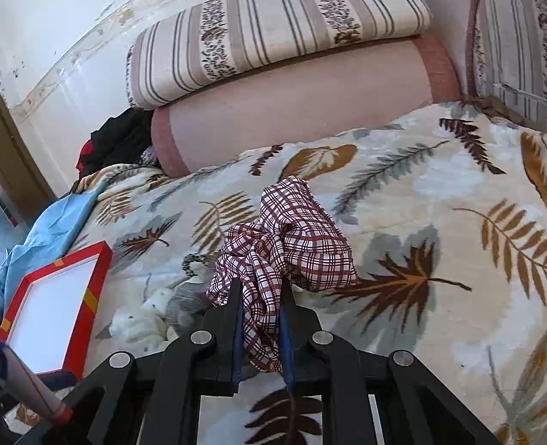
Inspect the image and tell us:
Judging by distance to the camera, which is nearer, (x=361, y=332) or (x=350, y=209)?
(x=361, y=332)

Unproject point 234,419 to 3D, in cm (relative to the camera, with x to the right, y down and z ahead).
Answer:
(-2.8, 15.4, 16.4)

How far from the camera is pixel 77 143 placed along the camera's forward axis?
94.3cm

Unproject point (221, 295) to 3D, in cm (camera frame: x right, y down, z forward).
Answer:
(-2.7, 3.8, 13.2)

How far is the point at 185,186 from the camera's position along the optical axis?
0.541 m

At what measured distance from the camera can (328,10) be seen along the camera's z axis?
40.8 cm

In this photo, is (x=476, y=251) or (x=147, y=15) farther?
(x=147, y=15)

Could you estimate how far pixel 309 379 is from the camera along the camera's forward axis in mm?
63

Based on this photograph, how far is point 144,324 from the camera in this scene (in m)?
0.205

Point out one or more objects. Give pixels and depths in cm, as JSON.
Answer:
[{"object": "grey scrunchie", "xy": [187, 302], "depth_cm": 16.7}, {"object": "blue cloth", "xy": [49, 230], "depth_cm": 58.0}, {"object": "box lid", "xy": [88, 299], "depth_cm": 29.6}, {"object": "white scrunchie", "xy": [141, 320], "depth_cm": 20.7}, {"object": "blanket", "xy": [454, 307], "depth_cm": 17.8}, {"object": "plaid scrunchie", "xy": [286, 238], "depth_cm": 13.0}]

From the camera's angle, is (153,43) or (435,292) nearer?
(435,292)

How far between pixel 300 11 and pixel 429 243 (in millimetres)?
512

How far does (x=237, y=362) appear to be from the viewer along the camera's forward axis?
0.072 m

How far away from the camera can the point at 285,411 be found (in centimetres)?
16.1

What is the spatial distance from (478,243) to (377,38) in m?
0.457

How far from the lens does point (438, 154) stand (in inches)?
13.45

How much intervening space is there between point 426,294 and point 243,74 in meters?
0.550

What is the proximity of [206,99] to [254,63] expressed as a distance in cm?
15.2
